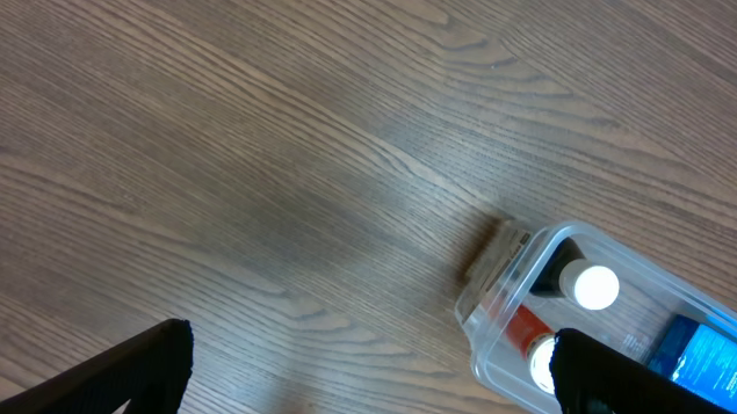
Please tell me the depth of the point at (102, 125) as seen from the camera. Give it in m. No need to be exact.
The point at (102, 125) sits about 0.32 m away.

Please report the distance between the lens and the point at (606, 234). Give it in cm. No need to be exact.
It's 36 cm away.

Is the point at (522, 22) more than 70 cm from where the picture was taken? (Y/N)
N

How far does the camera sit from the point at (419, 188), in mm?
The point at (419, 188) sits about 341 mm away.

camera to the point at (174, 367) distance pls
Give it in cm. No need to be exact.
9 cm, roughly.

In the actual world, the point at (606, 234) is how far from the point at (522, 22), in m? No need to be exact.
Just about 0.21 m.

